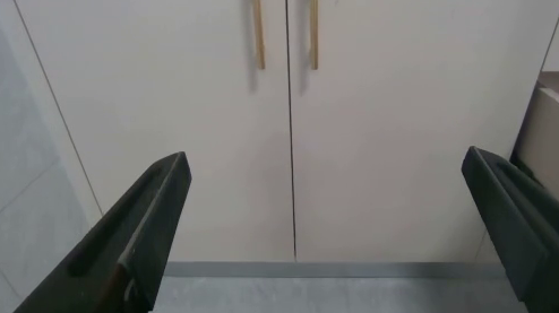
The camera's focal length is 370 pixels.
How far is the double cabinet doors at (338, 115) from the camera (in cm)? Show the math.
Actual size ≈ 74.1 cm
Edge pixels: (63, 115), (523, 115)
Size in the image = 523 − 63 = 460 px
Distance from the camera = focal length × actual size / size in the image = 370 × 74.1 / 460 = 59.6 cm
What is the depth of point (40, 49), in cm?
52.7
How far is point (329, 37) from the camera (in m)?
0.53
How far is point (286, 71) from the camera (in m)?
0.55
